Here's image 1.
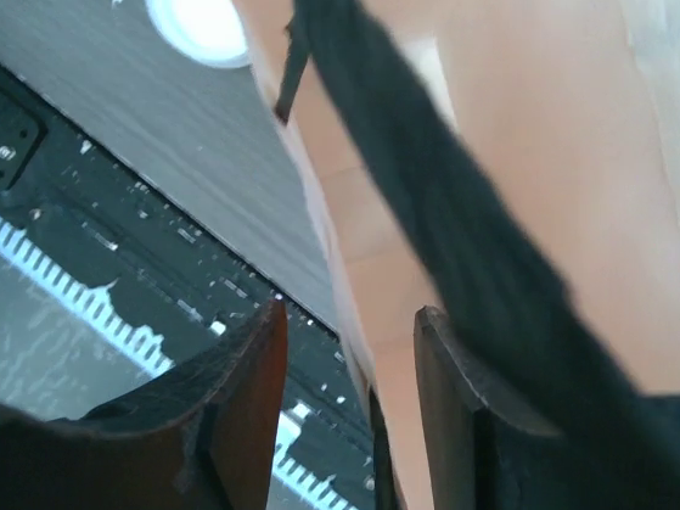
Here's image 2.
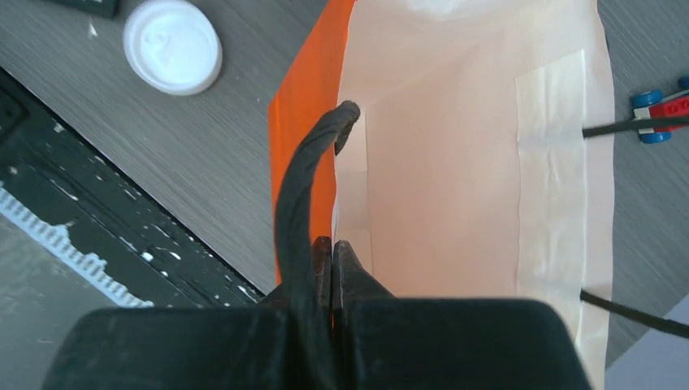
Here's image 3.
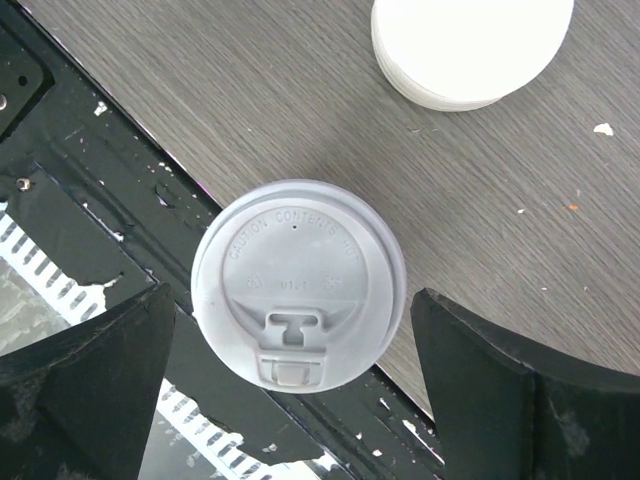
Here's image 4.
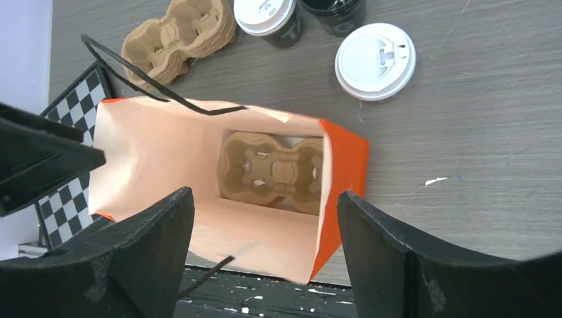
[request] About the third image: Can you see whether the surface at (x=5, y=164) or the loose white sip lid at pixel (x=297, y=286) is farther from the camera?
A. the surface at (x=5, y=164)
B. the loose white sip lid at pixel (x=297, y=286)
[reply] A
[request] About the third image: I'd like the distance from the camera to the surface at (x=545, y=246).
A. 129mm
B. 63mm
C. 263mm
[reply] C
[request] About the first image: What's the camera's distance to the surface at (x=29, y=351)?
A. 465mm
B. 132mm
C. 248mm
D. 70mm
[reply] A
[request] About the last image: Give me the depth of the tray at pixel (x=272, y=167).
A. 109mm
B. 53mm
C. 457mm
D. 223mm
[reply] C
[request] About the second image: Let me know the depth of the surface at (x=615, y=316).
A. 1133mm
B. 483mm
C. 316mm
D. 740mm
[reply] B
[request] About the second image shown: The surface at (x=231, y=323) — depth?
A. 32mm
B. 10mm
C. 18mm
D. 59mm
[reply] A
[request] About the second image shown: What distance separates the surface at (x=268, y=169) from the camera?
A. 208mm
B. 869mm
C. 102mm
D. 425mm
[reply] D
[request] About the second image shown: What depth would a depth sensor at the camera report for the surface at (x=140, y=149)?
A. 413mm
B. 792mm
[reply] A
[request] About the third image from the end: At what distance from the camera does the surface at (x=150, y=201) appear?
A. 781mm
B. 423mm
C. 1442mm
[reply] B
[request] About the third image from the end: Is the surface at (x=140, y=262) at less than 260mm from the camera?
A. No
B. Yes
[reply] A
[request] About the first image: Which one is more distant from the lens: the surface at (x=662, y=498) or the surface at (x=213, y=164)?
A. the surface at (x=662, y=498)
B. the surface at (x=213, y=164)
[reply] B
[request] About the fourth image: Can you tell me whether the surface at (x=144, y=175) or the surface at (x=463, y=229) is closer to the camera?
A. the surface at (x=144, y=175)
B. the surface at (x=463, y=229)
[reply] A
